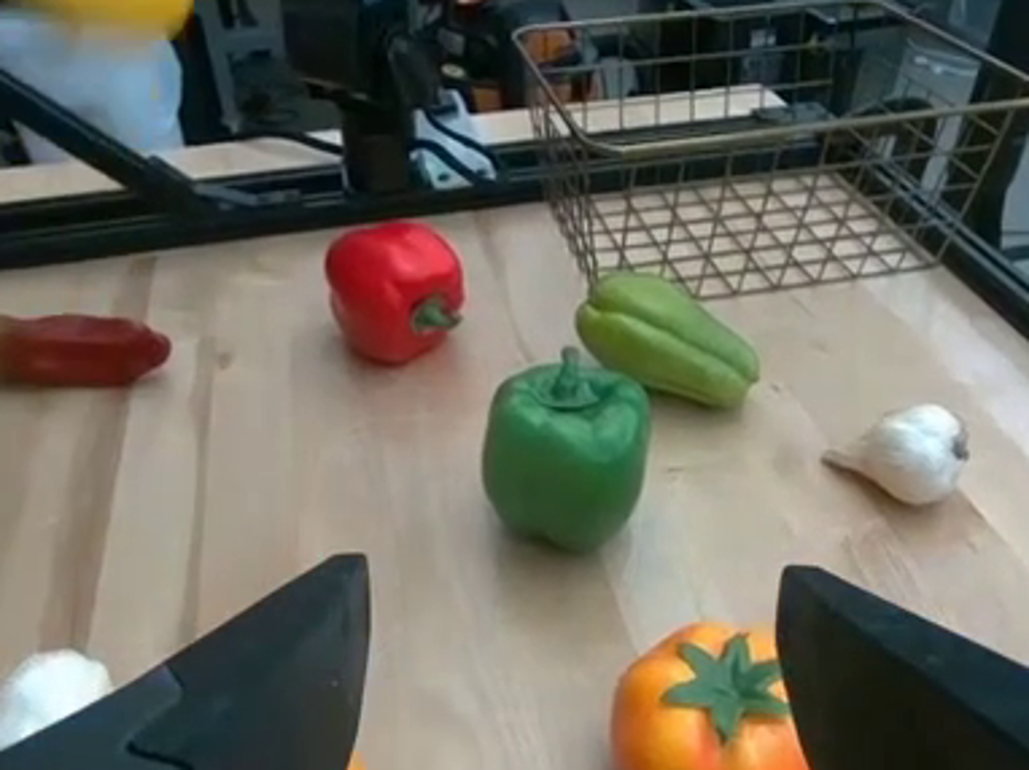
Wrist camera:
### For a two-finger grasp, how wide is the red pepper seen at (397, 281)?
Around 3.0 inches

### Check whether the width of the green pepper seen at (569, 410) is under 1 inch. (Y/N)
N

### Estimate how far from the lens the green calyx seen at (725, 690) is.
Around 11.4 inches

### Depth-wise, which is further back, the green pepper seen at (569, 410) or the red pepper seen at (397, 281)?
The red pepper

